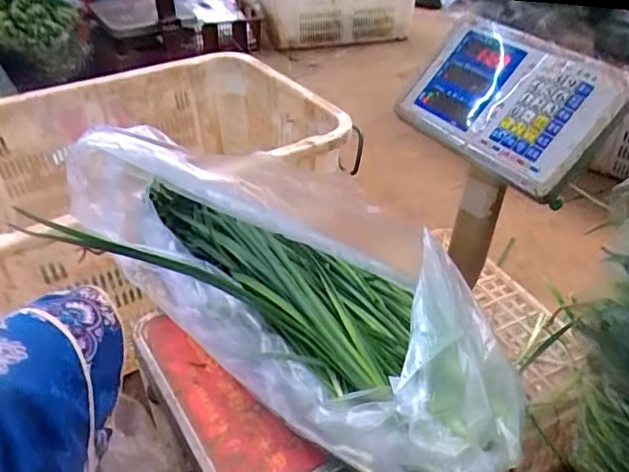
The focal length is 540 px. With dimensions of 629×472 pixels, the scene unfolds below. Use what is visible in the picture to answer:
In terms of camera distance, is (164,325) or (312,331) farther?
(164,325)

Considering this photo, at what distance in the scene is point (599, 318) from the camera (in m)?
0.535

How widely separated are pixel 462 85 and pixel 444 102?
2.9cm

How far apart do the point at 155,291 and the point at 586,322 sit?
459mm

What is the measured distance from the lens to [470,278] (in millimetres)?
747

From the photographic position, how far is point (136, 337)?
639mm

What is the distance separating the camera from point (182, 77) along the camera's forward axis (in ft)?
3.703

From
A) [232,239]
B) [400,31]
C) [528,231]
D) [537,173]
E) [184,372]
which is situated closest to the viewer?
[537,173]

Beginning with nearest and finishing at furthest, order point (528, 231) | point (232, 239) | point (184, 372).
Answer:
point (184, 372), point (232, 239), point (528, 231)

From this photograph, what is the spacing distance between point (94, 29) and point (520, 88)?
6.556 feet

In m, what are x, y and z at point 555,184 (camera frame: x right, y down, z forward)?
(0.238, -0.051, 0.523)

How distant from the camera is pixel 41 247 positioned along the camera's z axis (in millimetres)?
708

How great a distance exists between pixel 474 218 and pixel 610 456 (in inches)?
12.07

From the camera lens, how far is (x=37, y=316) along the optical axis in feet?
1.575

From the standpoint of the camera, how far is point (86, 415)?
46.8cm

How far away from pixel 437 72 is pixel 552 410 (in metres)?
0.439

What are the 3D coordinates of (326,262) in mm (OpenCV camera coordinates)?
(14, 30, 612)

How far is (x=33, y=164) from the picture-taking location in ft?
3.495

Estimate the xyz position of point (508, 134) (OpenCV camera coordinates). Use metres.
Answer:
(0.209, -0.109, 0.572)

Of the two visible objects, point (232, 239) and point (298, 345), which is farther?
point (232, 239)

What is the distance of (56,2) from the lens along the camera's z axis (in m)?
1.990

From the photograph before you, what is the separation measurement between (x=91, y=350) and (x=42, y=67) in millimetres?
1665

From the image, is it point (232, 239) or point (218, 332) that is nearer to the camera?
point (218, 332)
